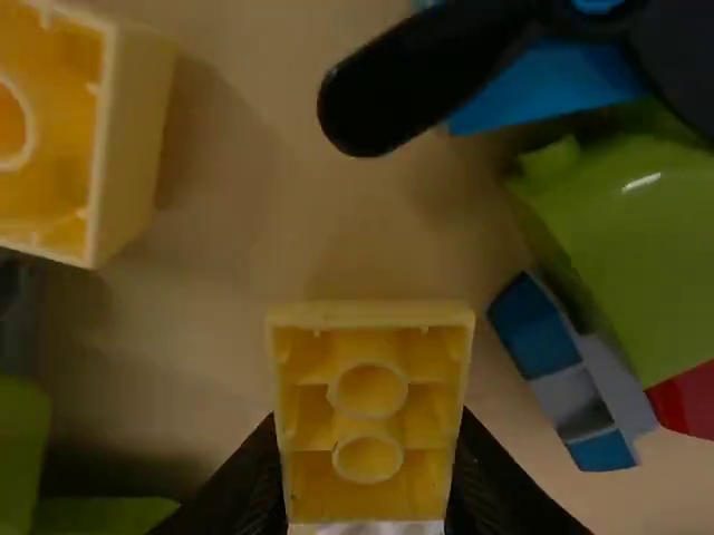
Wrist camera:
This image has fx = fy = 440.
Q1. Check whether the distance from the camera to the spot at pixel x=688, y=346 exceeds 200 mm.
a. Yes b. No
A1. b

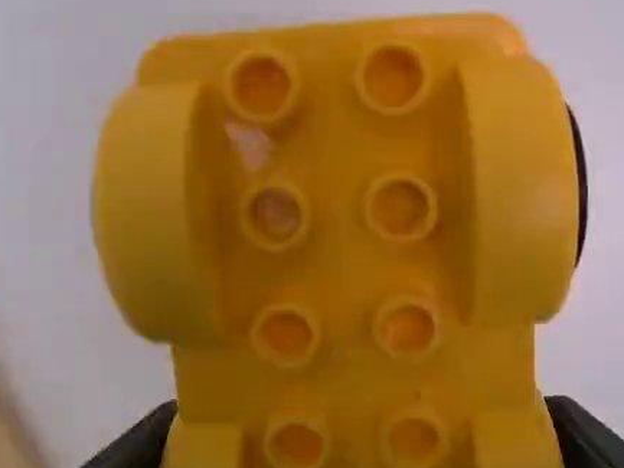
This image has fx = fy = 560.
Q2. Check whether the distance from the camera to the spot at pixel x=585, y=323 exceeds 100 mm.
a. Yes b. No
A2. a

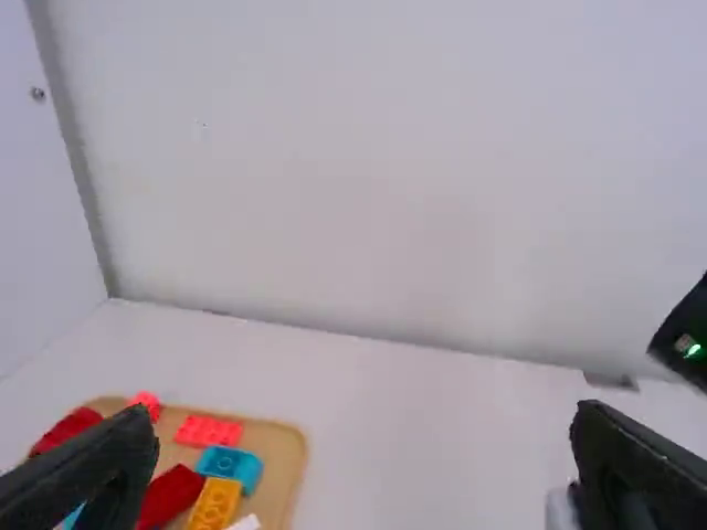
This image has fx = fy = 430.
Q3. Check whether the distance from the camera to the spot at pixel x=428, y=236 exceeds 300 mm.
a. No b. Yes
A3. b

